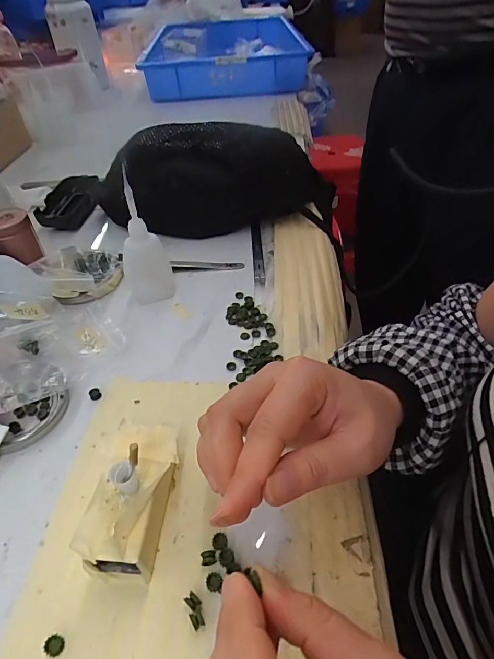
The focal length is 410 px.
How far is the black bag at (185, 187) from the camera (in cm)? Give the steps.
Endpoints: (34, 210), (333, 210)
Physical span: about 35.3 cm
Apparent span = 333 - 34 = 299 px
Depth = focal length * physical span / apparent span = 410 * 35.3 / 299 = 48.4 cm
